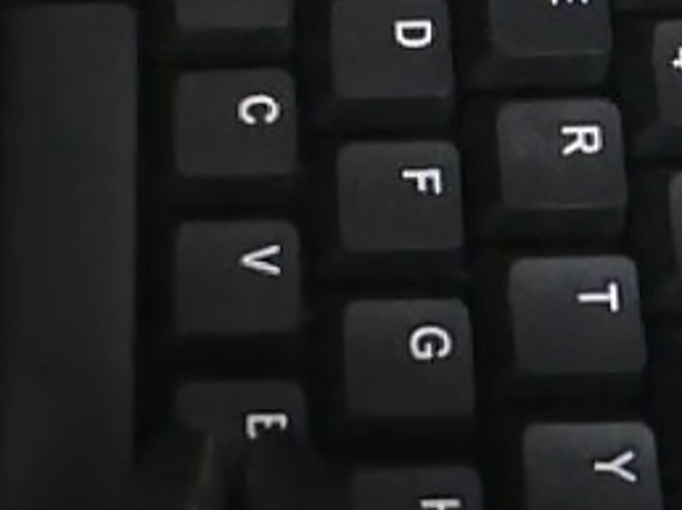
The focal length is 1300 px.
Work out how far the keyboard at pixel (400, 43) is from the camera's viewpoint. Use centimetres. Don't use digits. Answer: Sixteen centimetres
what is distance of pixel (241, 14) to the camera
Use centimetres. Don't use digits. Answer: Sixteen centimetres
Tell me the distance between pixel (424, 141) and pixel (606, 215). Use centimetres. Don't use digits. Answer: Two centimetres
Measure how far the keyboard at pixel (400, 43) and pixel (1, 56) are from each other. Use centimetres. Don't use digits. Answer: Five centimetres
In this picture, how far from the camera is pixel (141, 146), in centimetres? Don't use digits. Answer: Fifteen centimetres
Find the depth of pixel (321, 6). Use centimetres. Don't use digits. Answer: Sixteen centimetres
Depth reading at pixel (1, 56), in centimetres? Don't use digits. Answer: Sixteen centimetres
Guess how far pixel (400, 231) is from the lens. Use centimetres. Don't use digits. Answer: Fifteen centimetres
